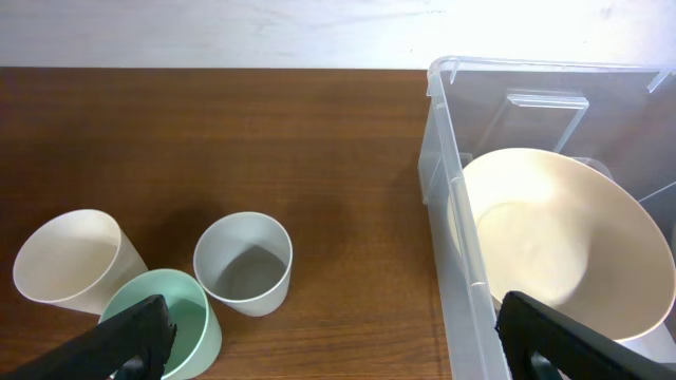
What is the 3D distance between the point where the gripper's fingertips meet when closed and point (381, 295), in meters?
0.261

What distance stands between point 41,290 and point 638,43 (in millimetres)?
798

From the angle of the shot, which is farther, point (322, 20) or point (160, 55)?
point (160, 55)

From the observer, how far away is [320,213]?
1.293 feet

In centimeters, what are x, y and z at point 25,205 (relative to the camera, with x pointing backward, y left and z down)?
(-38.5, 35.7, 1.7)

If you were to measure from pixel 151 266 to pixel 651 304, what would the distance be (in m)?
0.451

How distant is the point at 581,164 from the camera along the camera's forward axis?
359mm

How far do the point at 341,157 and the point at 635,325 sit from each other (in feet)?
1.057

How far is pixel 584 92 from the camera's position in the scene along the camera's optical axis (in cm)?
35.8

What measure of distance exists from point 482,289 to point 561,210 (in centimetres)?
23.2

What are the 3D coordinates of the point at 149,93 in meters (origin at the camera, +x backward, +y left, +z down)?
(-0.499, 0.279, -0.143)

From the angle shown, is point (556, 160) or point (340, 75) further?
point (340, 75)

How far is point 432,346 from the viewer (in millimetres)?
317

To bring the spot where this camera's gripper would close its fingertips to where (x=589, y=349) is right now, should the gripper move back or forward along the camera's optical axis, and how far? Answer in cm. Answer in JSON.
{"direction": "back", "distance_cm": 3.2}

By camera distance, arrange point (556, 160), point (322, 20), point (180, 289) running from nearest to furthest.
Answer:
point (180, 289) → point (556, 160) → point (322, 20)

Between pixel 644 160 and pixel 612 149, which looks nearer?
pixel 644 160

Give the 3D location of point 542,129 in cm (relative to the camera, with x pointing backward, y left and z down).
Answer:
(-39.1, -23.3, -7.1)

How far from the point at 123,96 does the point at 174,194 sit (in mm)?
207

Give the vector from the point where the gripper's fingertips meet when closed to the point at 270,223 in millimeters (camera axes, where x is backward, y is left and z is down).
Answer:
(-197, 58, -6)

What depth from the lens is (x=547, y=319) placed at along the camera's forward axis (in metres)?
0.075

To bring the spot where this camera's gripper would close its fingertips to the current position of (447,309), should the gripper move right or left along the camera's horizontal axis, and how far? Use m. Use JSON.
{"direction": "right", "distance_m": 0.100}

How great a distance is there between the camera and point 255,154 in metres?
0.440

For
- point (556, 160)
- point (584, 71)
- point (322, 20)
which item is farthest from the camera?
point (322, 20)

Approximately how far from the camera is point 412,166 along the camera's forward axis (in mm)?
438

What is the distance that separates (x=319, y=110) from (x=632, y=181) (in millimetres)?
390

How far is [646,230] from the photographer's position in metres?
0.319

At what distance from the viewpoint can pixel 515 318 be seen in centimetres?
8.7
